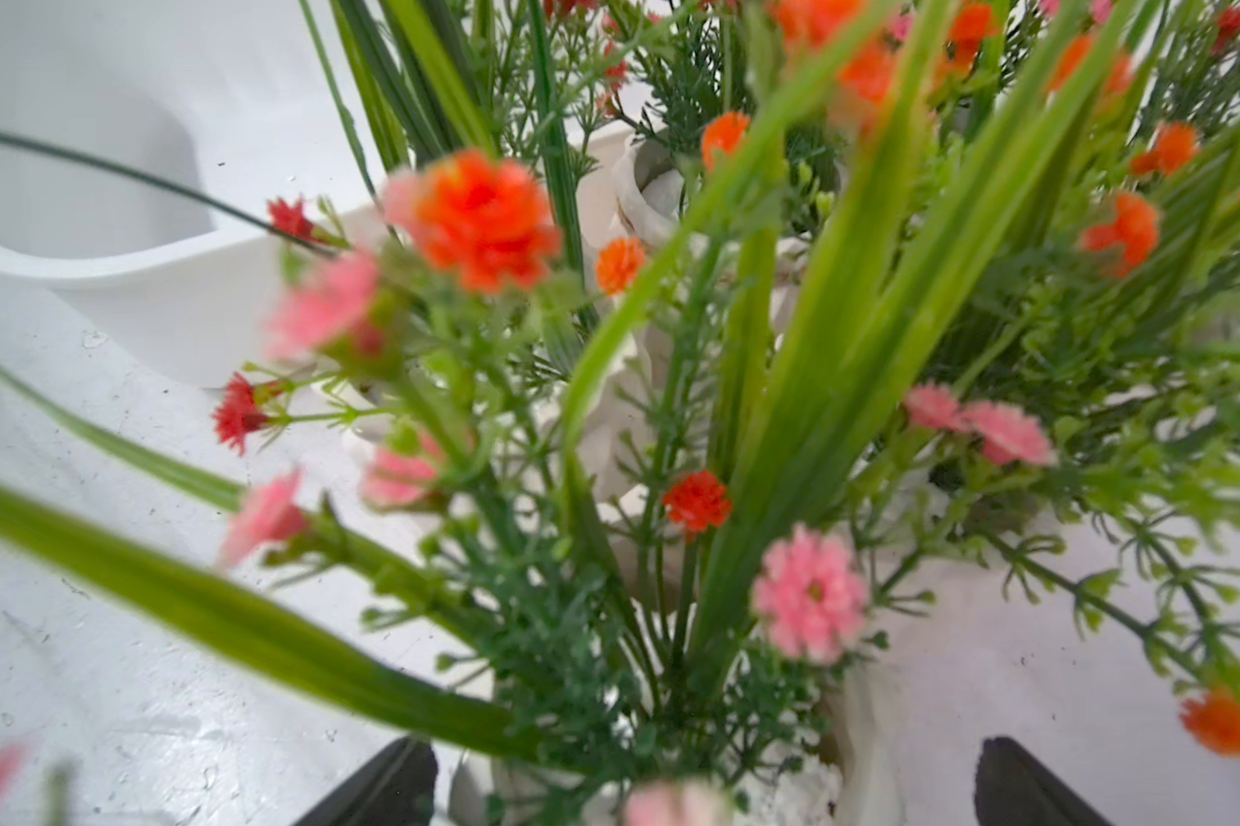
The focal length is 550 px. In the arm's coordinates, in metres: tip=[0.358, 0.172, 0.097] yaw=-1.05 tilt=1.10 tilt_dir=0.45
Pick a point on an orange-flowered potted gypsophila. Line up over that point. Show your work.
Orange-flowered potted gypsophila: pixel (1131, 250)
Going straight down, the gripper lands at: (668, 813)
Gap right in the picture ≈ 0.044 m
Gap up in the picture ≈ 0.045 m
Picture right, in the arm's axes = (cos(yaw), sin(yaw)) = (cos(-1.05), sin(-1.05)) = (0.498, -0.867)
Picture up, in the arm's axes = (-sin(yaw), cos(yaw)) = (0.867, 0.498)
Move = gap right × picture right + gap up × picture up = 0.044 × (0.498, -0.867) + 0.045 × (0.867, 0.498) = (0.061, -0.016) m
Goal = tip + move = (0.358, 0.172) + (0.061, -0.016) = (0.419, 0.156) m
Distance to move = √(0.061² + (-0.016)²) = 0.063 m
Lined up already (within 0.02 m)? 0.063 ≥ 0.02, so no
